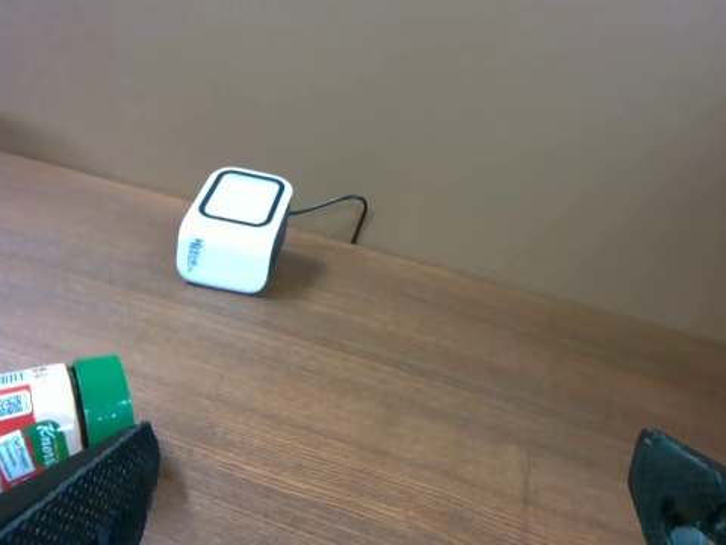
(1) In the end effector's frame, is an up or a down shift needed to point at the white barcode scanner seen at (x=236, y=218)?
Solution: down
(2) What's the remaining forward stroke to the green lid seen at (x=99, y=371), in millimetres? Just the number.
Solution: 138
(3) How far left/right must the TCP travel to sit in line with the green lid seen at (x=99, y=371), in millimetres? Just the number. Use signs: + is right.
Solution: -156
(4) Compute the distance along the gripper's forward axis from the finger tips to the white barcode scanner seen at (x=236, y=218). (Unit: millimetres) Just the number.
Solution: 377
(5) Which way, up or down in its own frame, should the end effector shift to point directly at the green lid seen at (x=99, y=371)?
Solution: down
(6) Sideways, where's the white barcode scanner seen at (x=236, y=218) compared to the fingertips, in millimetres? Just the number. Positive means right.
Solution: -155
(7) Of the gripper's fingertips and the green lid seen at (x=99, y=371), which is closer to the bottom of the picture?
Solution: the gripper's fingertips
